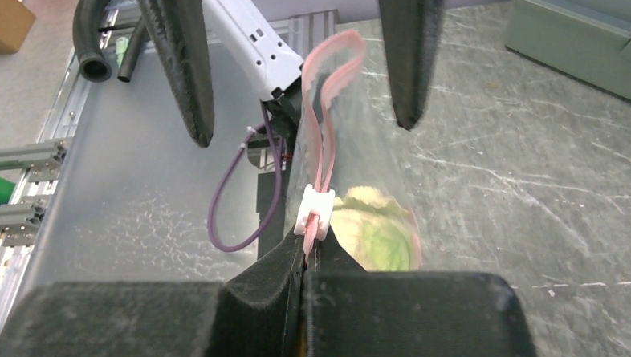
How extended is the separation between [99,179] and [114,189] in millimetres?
45

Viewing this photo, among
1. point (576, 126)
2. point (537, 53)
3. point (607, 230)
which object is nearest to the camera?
point (607, 230)

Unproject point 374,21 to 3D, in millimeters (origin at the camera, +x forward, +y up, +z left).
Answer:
(665, 302, -114)

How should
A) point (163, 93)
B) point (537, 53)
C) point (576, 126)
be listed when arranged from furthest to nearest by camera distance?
point (163, 93)
point (537, 53)
point (576, 126)

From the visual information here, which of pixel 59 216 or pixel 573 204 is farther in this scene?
pixel 59 216

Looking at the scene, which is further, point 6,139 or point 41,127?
point 6,139

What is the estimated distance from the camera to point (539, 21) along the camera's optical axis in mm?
489

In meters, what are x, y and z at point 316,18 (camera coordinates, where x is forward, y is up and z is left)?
(0.689, 0.318, -0.003)

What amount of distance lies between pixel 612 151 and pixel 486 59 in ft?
0.764

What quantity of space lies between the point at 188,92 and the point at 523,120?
1.809 feet

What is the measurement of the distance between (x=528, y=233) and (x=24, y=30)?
3003 millimetres

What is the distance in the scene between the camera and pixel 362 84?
1.964 ft

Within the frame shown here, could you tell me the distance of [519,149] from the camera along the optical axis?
19.52 inches

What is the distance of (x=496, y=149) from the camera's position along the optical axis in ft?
1.649

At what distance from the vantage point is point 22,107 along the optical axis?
77.12 inches

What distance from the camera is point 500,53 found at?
0.576 meters

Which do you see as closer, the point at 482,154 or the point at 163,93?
the point at 482,154

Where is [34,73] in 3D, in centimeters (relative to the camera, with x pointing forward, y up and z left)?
(207.8, 61.5, 164.5)

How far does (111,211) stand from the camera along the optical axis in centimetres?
58.2

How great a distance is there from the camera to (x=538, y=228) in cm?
44.4

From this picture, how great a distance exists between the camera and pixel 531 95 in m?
0.531

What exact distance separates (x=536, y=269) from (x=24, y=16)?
3.071 meters

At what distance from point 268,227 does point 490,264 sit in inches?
11.89
